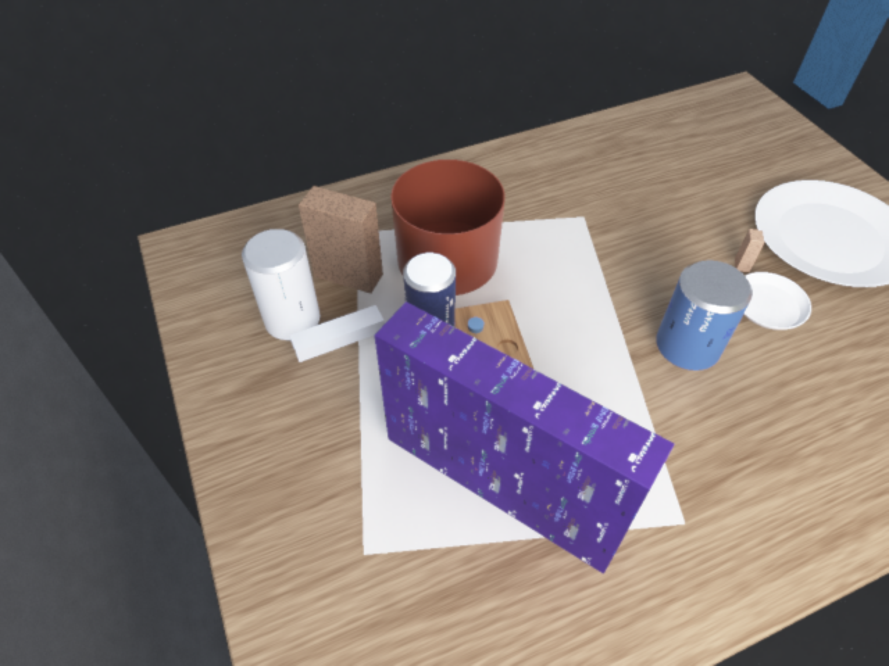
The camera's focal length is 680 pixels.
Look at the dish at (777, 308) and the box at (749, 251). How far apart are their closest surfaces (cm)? 1.4 cm
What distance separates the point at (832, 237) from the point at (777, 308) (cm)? 16.5 cm
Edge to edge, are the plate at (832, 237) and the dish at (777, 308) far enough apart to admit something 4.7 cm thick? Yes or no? no
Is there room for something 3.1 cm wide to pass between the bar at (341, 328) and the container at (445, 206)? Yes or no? yes
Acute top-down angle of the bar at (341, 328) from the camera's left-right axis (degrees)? 25 deg
